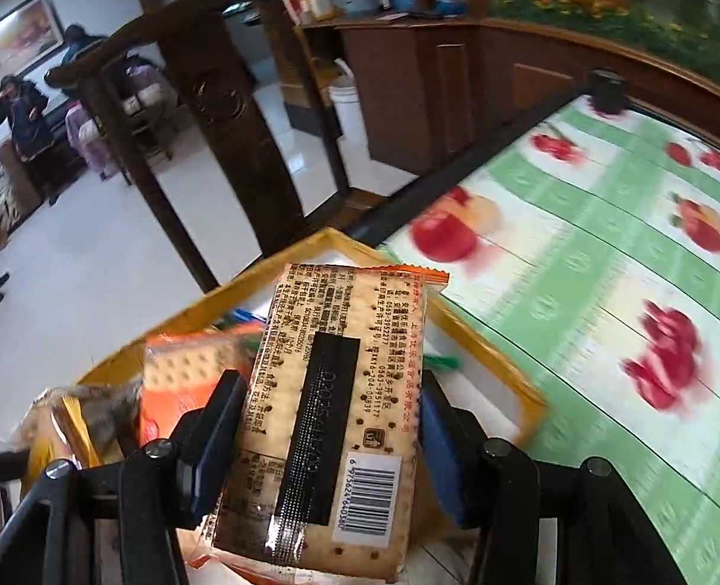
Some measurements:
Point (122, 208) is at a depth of 2.043 m.
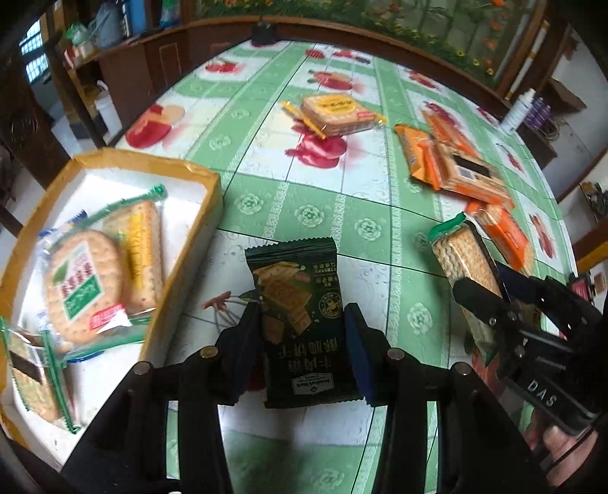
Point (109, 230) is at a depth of 0.123 m.
